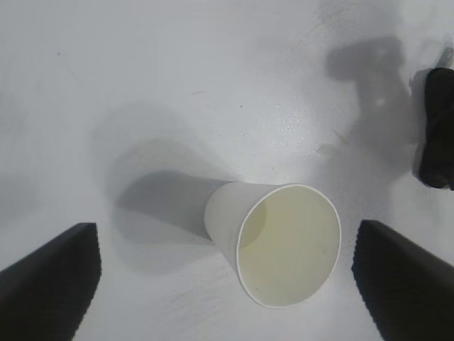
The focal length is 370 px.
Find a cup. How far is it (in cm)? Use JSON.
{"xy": [277, 232], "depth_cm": 26.5}
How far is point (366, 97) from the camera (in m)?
0.314
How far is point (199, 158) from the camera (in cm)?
25.7
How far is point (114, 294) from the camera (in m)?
0.240
